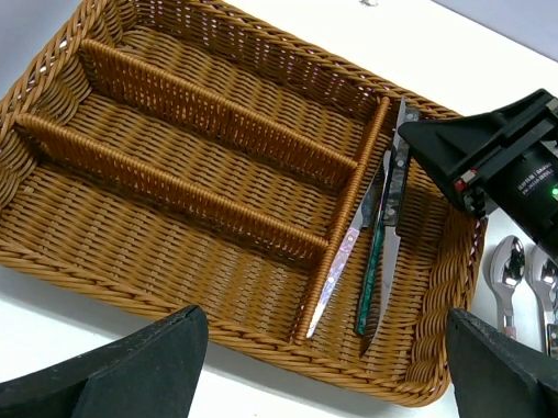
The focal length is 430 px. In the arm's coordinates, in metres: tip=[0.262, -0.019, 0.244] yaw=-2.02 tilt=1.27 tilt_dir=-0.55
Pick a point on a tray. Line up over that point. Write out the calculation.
Tray: at (190, 153)
Spot straight below the gripper: (249, 383)
Gap right in the image: about -0.072 m
Gap up in the image: about 0.204 m
Image right, in the arm's axes = (cos(yaw), sin(yaw)) = (cos(-2.02), sin(-2.02)) = (-0.434, -0.901)
Image up, in the arm's axes = (-sin(yaw), cos(yaw)) = (0.901, -0.434)
Move = gap right * image right + gap up * image up = -0.072 * (-0.434, -0.901) + 0.204 * (0.901, -0.434) = (0.215, -0.024) m
New position = tip + move = (0.262, -0.019) + (0.215, -0.024) = (0.477, -0.043) m
Distance to move = sqrt(0.215^2 + (-0.024)^2) = 0.216 m
Lined up before moving (within 0.02 m)? 0.216 >= 0.02, so no
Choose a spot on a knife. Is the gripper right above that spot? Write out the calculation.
Knife: at (364, 216)
Spot straight below the gripper: (249, 383)
Gap right in the image: about 0.096 m
Gap up in the image: about 0.158 m
Image right, in the arm's axes = (cos(yaw), sin(yaw)) = (cos(-2.02), sin(-2.02)) = (-0.434, -0.901)
Image up, in the arm's axes = (-sin(yaw), cos(yaw)) = (0.901, -0.434)
Move = gap right * image right + gap up * image up = 0.096 * (-0.434, -0.901) + 0.158 * (0.901, -0.434) = (0.101, -0.155) m
New position = tip + move = (0.262, -0.019) + (0.101, -0.155) = (0.363, -0.174) m
Distance to move = sqrt(0.101^2 + (-0.155)^2) = 0.185 m
Lined up (within 0.02 m)? 0.185 >= 0.02, so no
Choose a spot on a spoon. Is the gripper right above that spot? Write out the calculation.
Spoon: at (508, 262)
Spot straight below the gripper: (249, 383)
Gap right in the image: about 0.251 m
Gap up in the image: about 0.127 m
Image right, in the arm's axes = (cos(yaw), sin(yaw)) = (cos(-2.02), sin(-2.02)) = (-0.434, -0.901)
Image up, in the arm's axes = (-sin(yaw), cos(yaw)) = (0.901, -0.434)
Move = gap right * image right + gap up * image up = 0.251 * (-0.434, -0.901) + 0.127 * (0.901, -0.434) = (0.005, -0.281) m
New position = tip + move = (0.262, -0.019) + (0.005, -0.281) = (0.267, -0.300) m
Distance to move = sqrt(0.005^2 + (-0.281)^2) = 0.281 m
Lined up (within 0.02 m)? 0.281 >= 0.02, so no
